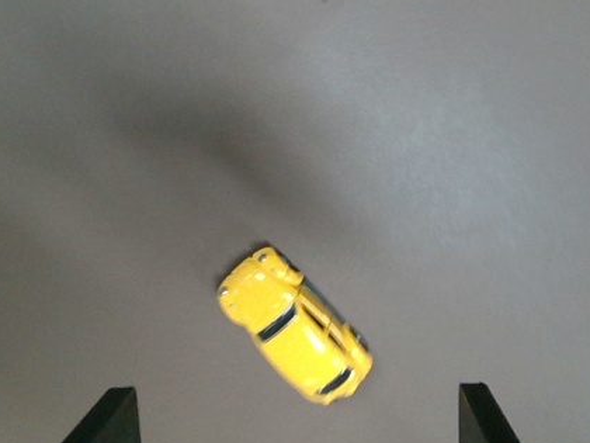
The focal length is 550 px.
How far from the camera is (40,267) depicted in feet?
1.17

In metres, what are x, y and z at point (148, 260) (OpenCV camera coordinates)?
(-0.092, 0.024, 0.351)

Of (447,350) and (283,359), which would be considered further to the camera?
(447,350)

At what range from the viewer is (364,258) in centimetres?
34.2

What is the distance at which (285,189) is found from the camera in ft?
1.10

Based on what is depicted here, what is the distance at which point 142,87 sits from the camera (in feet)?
1.08

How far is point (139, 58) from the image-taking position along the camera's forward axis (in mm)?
325

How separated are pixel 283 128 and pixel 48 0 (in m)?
0.15

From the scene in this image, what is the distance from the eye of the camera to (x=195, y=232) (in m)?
0.35

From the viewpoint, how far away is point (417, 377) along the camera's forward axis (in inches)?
14.05

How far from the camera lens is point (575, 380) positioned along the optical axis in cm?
35.1

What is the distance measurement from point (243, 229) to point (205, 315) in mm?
62

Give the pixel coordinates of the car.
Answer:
[294, 342]

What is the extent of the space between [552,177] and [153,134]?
0.807 ft

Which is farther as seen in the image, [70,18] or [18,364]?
[18,364]

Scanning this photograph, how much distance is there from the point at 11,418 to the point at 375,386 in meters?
0.24

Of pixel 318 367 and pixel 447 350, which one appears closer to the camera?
pixel 318 367

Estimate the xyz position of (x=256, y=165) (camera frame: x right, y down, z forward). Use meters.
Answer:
(-0.023, -0.035, 0.334)
